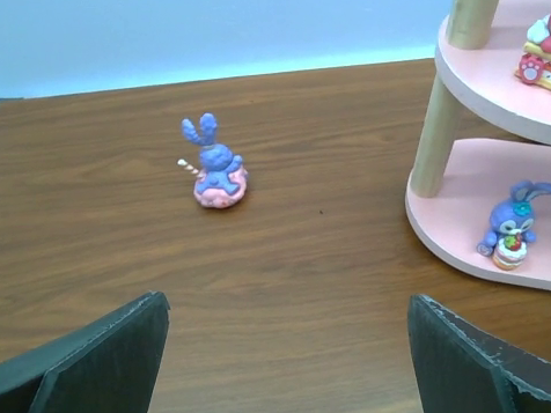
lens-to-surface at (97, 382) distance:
4 inches
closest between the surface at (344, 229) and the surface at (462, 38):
the surface at (462, 38)
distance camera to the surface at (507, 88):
11 inches
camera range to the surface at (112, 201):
20 inches
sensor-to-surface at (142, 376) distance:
5 inches
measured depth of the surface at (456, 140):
19 inches
